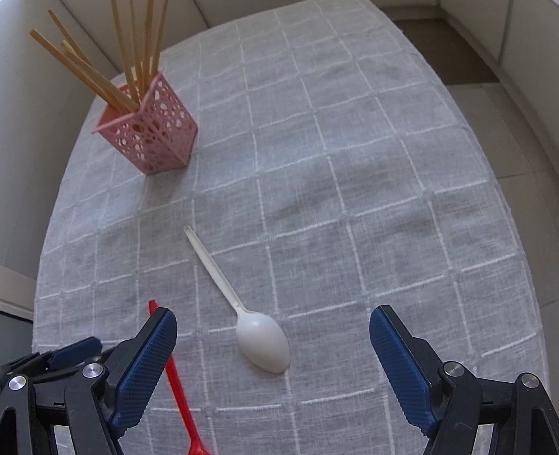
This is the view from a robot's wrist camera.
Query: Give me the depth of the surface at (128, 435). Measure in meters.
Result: around 0.197 m
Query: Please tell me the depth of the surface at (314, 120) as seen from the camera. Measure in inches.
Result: around 11.0 in
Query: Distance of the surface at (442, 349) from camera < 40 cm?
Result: yep
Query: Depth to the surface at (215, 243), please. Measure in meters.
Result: around 0.253 m
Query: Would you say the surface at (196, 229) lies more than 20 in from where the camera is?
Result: nope
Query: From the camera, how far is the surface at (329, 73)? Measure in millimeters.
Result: around 303 mm
